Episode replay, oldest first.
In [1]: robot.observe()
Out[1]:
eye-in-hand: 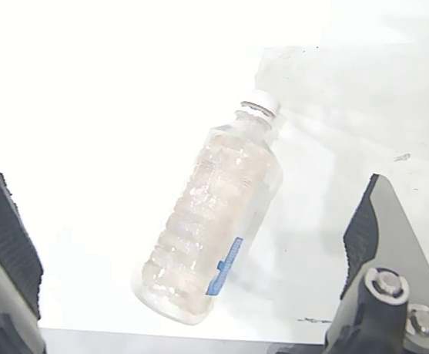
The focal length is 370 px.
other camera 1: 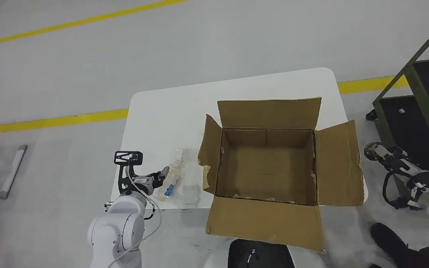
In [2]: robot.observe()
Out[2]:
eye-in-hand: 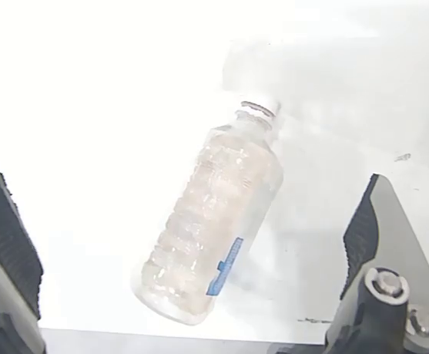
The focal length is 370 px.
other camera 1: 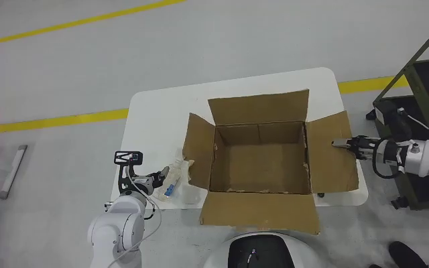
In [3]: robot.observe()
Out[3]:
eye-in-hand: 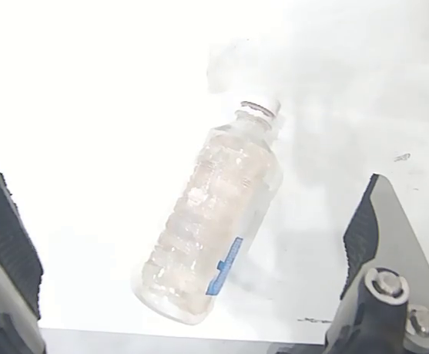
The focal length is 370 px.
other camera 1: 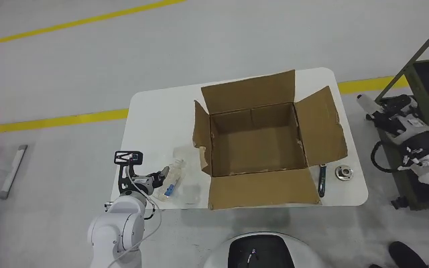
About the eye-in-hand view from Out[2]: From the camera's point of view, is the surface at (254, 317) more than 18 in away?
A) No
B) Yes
A
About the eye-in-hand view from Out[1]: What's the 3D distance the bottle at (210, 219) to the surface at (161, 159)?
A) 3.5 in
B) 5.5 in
A
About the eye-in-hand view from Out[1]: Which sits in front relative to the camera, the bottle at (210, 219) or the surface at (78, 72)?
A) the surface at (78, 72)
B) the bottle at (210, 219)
B
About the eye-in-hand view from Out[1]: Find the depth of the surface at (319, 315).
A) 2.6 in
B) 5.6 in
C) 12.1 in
C
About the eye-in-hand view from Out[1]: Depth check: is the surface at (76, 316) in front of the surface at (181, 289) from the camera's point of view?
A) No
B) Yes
A
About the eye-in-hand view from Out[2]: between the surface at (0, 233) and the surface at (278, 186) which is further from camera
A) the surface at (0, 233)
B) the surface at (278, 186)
B
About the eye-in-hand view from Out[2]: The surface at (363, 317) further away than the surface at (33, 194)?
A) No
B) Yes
A
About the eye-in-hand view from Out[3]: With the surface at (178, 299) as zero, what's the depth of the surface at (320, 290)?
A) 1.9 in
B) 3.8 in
A
